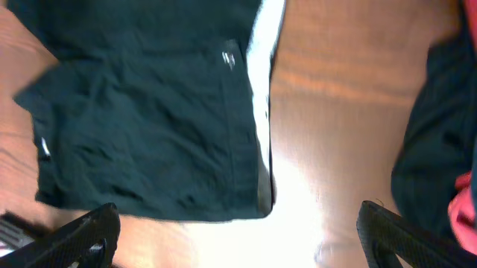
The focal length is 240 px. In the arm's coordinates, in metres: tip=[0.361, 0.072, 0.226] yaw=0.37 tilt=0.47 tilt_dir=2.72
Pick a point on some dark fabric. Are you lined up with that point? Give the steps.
Dark fabric: at (139, 104)
Spot straight below the gripper: (298, 141)
Gap right in the picture ≈ -0.248 m
Gap up in the picture ≈ 0.049 m
Picture right, in the arm's axes = (cos(yaw), sin(yaw)) = (cos(0.37), sin(0.37)) = (0.932, 0.362)
Picture up, in the arm's axes = (-sin(yaw), cos(yaw)) = (-0.362, 0.932)
Move = gap right × picture right + gap up × picture up = -0.248 × (0.932, 0.362) + 0.049 × (-0.362, 0.932) = (-0.249, -0.044) m
New position = tip + move = (0.361, 0.072) + (-0.249, -0.044) = (0.112, 0.028) m
Distance to move = √((-0.249)² + (-0.044)²) = 0.253 m
Lined up (within 0.02 m)? 0.253 ≥ 0.02, so no
